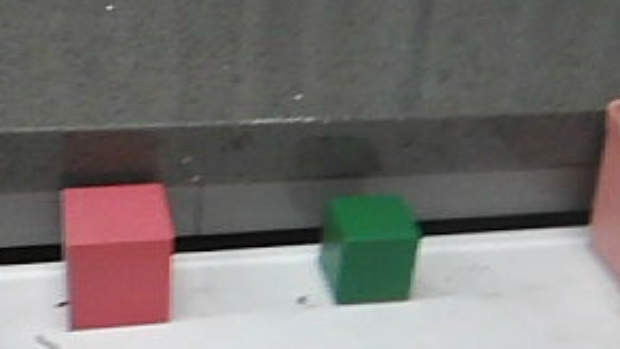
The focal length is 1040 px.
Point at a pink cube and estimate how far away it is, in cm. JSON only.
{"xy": [117, 225], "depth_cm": 58.7}
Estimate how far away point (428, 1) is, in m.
0.825
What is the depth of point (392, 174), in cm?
67.4
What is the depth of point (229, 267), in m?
0.663
